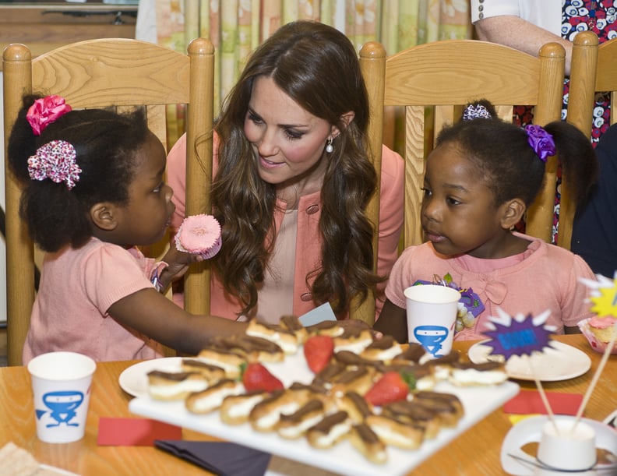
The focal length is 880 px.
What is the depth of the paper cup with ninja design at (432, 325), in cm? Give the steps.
Endpoints: (433, 284), (433, 357)
Actual span ≈ 11.1 cm
Apparent span = 357 − 284 = 73 px
Distance from the camera = focal length × actual span / apparent span = 880 × 11.1 / 73 = 133.8 cm
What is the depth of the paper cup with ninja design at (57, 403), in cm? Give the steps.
Endpoints: (61, 352), (61, 443)
Actual span ≈ 11.7 cm
Apparent span = 443 − 352 = 91 px
Distance from the camera = focal length × actual span / apparent span = 880 × 11.7 / 91 = 113.1 cm
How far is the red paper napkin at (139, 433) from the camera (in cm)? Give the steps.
Endpoints: (97, 432), (182, 432)
Actual span ≈ 11.1 cm
Apparent span = 182 − 97 = 85 px
Distance from the camera = focal length × actual span / apparent span = 880 × 11.1 / 85 = 114.9 cm
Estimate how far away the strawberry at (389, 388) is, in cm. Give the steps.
Endpoints: (369, 404), (400, 374)
Actual span ≈ 4.6 cm
Apparent span = √((400 − 369)² + (404 − 374)²) = 43 px
Distance from the camera = focal length × actual span / apparent span = 880 × 4.6 / 43 = 94.1 cm
